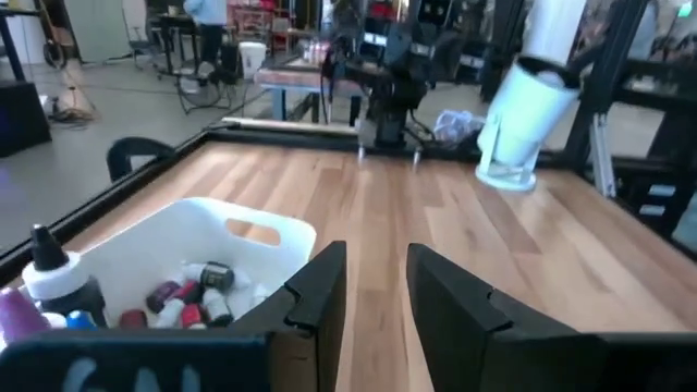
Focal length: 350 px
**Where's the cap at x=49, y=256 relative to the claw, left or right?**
left

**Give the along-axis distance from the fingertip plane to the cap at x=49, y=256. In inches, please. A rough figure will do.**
3

